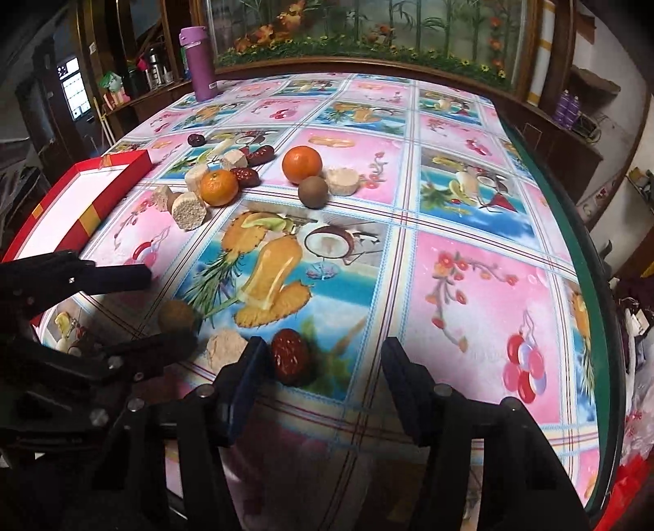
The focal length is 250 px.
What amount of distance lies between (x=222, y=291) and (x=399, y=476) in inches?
5.67

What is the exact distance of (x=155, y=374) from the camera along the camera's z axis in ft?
0.297

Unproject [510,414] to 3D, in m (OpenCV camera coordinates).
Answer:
(0.059, 0.044, 0.054)

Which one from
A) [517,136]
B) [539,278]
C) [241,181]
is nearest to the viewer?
[539,278]

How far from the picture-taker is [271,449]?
0.095 meters

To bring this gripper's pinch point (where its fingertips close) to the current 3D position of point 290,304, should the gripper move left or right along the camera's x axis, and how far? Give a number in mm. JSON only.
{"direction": "left", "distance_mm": 20}

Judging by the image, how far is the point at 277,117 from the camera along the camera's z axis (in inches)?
12.51

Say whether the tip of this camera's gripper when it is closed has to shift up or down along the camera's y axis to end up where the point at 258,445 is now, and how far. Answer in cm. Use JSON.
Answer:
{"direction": "down", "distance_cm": 4.3}

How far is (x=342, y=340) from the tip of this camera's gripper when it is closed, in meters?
0.009

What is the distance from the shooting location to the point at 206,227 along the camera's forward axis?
183 mm

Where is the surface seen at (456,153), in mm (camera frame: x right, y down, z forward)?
(162, -151, 251)

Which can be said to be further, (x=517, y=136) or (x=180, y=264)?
(x=517, y=136)

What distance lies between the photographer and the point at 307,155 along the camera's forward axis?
187mm

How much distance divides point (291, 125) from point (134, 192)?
0.221 metres

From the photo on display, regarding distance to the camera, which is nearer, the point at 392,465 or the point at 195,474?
the point at 195,474

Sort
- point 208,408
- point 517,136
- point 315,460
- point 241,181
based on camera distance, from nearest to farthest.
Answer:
1. point 208,408
2. point 315,460
3. point 241,181
4. point 517,136

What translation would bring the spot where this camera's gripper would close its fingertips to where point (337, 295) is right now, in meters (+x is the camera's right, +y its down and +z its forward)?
(0.007, -0.025, 0.016)

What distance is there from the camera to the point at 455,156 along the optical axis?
246 millimetres

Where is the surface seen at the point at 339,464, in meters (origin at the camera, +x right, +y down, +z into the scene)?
(0.007, 0.085, 0.091)

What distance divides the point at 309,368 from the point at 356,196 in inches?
5.52

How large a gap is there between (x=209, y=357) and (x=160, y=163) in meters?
0.301

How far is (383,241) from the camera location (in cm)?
16.9

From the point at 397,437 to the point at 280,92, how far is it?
1.879 ft

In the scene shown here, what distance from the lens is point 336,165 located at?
22.7 cm

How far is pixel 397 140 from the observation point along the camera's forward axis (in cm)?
26.0

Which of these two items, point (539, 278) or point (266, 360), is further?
point (539, 278)

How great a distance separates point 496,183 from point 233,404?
0.990 feet
